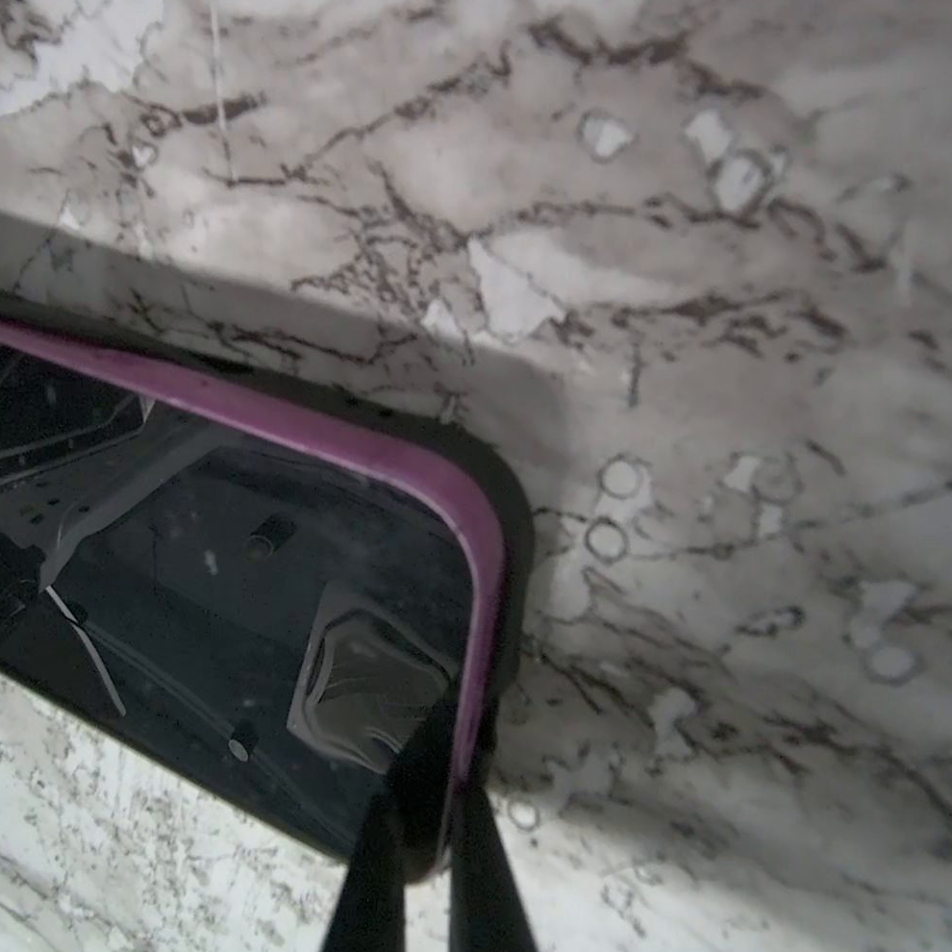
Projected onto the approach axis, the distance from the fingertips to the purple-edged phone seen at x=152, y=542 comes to three centimetres.
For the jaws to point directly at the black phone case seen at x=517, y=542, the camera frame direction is up.
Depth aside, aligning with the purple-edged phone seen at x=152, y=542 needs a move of five centimetres left and three centimetres up.
